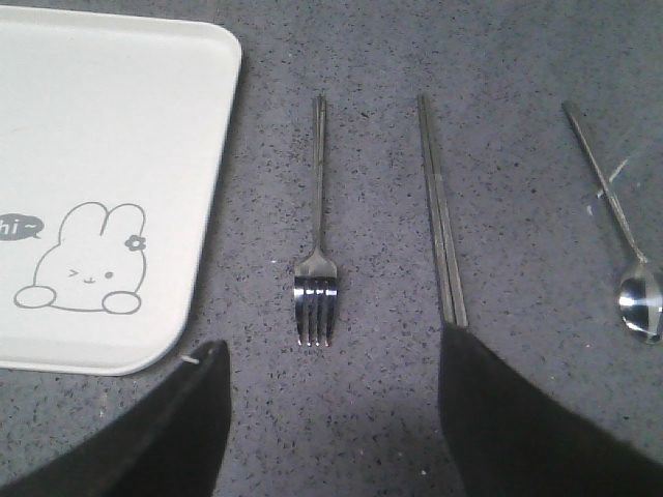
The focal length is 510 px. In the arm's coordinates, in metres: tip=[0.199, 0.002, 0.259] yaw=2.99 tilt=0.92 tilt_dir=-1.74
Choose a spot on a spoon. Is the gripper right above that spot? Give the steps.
Spoon: at (640, 294)
Where the gripper would land: (336, 474)
Gap right in the image ≈ 0.176 m
Gap up in the image ≈ 0.093 m
Image right, in the arm's axes = (cos(yaw), sin(yaw)) = (cos(2.99), sin(2.99)) = (-0.989, 0.151)
Image up, in the arm's axes = (-sin(yaw), cos(yaw)) = (-0.151, -0.989)
Move = gap right · image right + gap up · image up = 0.176 · (-0.989, 0.151) + 0.093 · (-0.151, -0.989) = (-0.188, -0.065) m
New position = tip + move = (0.199, 0.002) + (-0.188, -0.065) = (0.011, -0.063) m
Distance to move = √((-0.188)² + (-0.065)²) = 0.199 m
Lined up (within 0.02 m)? 0.199 ≥ 0.02, so no
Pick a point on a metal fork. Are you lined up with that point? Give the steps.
Metal fork: at (314, 289)
Where the gripper would land: (336, 474)
Gap right in the image ≈ -0.010 m
Gap up in the image ≈ 0.093 m
Image right, in the arm's axes = (cos(yaw), sin(yaw)) = (cos(2.99), sin(2.99)) = (-0.989, 0.151)
Image up, in the arm's axes = (-sin(yaw), cos(yaw)) = (-0.151, -0.989)
Move = gap right · image right + gap up · image up = -0.010 · (-0.989, 0.151) + 0.093 · (-0.151, -0.989) = (-0.004, -0.093) m
New position = tip + move = (0.199, 0.002) + (-0.004, -0.093) = (0.195, -0.091) m
Distance to move = √((-0.004)² + (-0.093)²) = 0.093 m
Lined up (within 0.02 m)? 0.093 ≥ 0.02, so no
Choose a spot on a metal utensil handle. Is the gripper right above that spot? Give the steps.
Metal utensil handle: at (574, 114)
Where the gripper would land: (336, 474)
Gap right in the image ≈ 0.177 m
Gap up in the image ≈ 0.236 m
Image right, in the arm's axes = (cos(yaw), sin(yaw)) = (cos(2.99), sin(2.99)) = (-0.989, 0.151)
Image up, in the arm's axes = (-sin(yaw), cos(yaw)) = (-0.151, -0.989)
Move = gap right · image right + gap up · image up = 0.177 · (-0.989, 0.151) + 0.236 · (-0.151, -0.989) = (-0.211, -0.207) m
New position = tip + move = (0.199, 0.002) + (-0.211, -0.207) = (-0.012, -0.205) m
Distance to move = √((-0.211)² + (-0.207)²) = 0.296 m
Lined up (within 0.02 m)? 0.296 ≥ 0.02, so no
